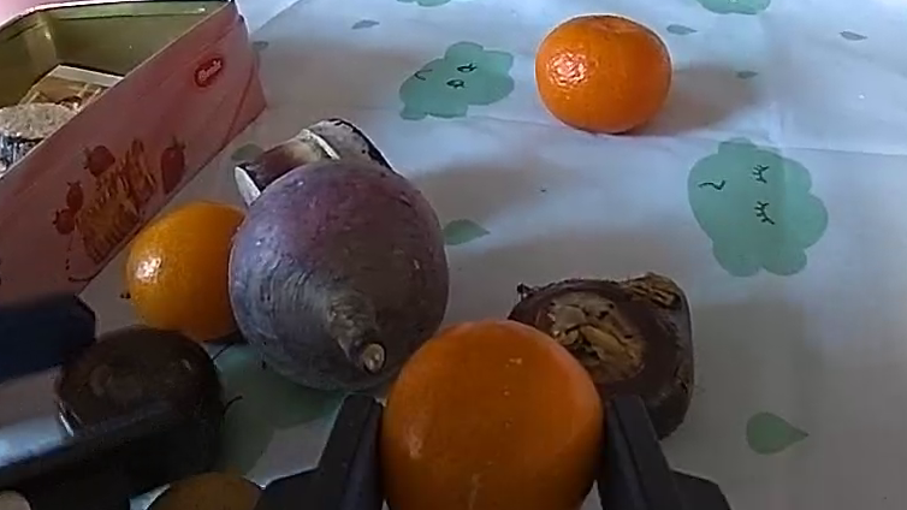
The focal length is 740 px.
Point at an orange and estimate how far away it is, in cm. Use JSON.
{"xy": [493, 420], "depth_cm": 10.3}
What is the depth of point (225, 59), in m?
0.26
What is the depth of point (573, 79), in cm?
24.3
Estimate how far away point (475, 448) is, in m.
0.10
